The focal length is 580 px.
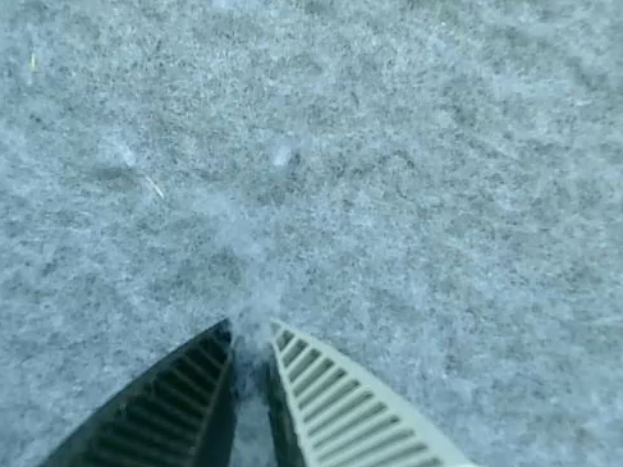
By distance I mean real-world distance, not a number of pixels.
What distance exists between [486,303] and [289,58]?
73 millimetres

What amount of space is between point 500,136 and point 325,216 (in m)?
0.04

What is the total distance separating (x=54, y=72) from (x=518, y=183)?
0.11 meters

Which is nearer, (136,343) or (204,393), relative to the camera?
(204,393)

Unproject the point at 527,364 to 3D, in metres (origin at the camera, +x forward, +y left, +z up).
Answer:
(0.133, -0.049, -0.029)

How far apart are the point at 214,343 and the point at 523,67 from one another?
94mm

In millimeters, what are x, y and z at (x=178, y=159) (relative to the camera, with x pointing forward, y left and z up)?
(134, 31, 17)

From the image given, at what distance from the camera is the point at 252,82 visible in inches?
5.31

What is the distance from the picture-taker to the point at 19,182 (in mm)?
133

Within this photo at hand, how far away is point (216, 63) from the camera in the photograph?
13.5cm

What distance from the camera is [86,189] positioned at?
13.3cm

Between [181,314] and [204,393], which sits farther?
[181,314]

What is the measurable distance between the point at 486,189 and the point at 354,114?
3.5 centimetres

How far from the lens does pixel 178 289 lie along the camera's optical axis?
0.433ft

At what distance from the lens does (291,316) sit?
0.434 feet

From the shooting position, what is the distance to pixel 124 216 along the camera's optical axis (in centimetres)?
13.3

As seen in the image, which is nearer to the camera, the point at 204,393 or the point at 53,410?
the point at 204,393

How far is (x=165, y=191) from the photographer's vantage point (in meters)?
0.13

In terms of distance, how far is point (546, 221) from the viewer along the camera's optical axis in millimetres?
135

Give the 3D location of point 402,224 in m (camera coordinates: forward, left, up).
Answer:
(0.134, -0.021, 0.002)
